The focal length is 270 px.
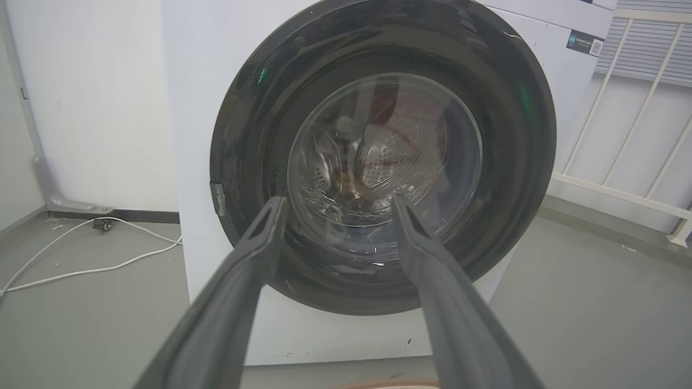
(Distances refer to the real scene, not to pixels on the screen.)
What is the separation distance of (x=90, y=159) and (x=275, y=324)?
2.964 feet

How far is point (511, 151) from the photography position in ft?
1.32

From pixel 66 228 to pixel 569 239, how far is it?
2.10m

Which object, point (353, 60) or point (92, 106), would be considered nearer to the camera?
point (353, 60)

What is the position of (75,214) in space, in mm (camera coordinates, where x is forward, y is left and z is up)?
(947, 1000, -110)

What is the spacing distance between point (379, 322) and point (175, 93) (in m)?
0.56

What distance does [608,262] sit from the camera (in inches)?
42.41

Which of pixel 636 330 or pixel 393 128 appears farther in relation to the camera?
pixel 636 330

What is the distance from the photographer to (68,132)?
83.5 centimetres

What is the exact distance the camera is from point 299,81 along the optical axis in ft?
1.09

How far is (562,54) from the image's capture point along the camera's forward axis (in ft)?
1.29

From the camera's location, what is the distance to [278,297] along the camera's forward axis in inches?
19.29

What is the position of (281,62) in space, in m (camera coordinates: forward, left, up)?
(0.310, 0.074, 0.144)

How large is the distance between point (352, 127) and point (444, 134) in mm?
146

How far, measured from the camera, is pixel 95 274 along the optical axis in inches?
29.68

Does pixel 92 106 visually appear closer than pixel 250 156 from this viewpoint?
No

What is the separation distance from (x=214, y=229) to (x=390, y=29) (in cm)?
36.7

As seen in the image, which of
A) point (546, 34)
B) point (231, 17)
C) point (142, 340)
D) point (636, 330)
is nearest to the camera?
point (231, 17)

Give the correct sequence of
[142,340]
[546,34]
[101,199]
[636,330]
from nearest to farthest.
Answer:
[546,34] → [142,340] → [636,330] → [101,199]

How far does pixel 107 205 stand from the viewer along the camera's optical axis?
0.97 metres

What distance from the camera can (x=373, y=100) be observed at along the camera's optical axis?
397mm

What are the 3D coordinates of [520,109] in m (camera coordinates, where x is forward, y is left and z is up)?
(0.371, -0.248, 0.107)

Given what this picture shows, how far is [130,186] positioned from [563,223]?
6.397 feet
